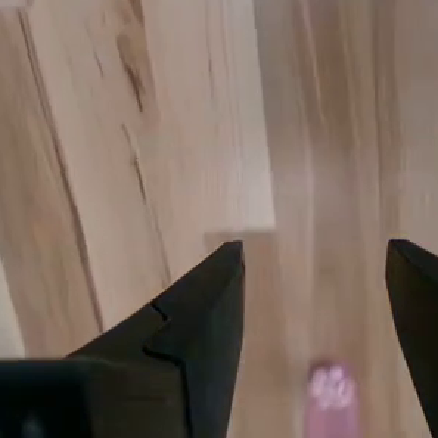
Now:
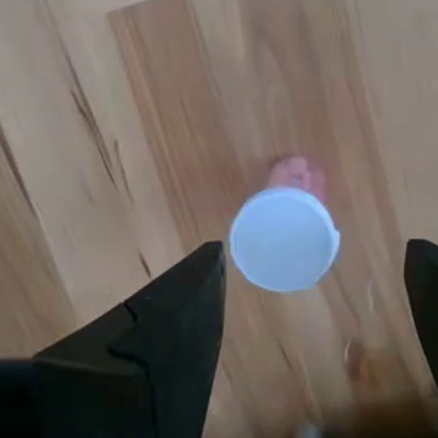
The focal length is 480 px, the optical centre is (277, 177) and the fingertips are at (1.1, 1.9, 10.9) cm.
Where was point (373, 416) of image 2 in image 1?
out of view
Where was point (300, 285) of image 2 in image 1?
out of view
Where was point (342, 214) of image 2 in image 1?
[364, 416]
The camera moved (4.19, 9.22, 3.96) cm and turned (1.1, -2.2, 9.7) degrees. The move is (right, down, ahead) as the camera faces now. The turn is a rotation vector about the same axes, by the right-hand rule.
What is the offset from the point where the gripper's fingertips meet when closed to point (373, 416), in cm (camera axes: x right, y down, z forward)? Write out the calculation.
Same point in image 1: out of view, so can't triangulate
Depth by eye: about 20.0 cm
Right of the camera = (x - centre x) * depth / focal length = (373 - 277) * 20.0 / 480 = 4.0 cm
Down from the camera = (y - centre y) * depth / focal length = (416 - 177) * 20.0 / 480 = 10.0 cm
Offset = (right, down, depth) - fingertips = (4.0, 10.0, 20.0) - (1.1, 1.9, 10.9) = (2.9, 8.1, 9.1) cm
Would closing now pinch that exact spot? no
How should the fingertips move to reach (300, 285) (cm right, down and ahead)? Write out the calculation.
Same point in image 1: out of view, so can't triangulate
Depth by eye: about 11.9 cm
Right of the camera = (x - centre x) * depth / focal length = (300 - 277) * 11.9 / 480 = 0.6 cm
Down from the camera = (y - centre y) * depth / focal length = (285 - 177) * 11.9 / 480 = 2.7 cm
Offset = (right, down, depth) - fingertips = (0.6, 2.7, 11.9) - (1.1, 1.9, 10.9) = (-0.5, 0.8, 1.0) cm
Would closing now pinch that exact spot? maybe
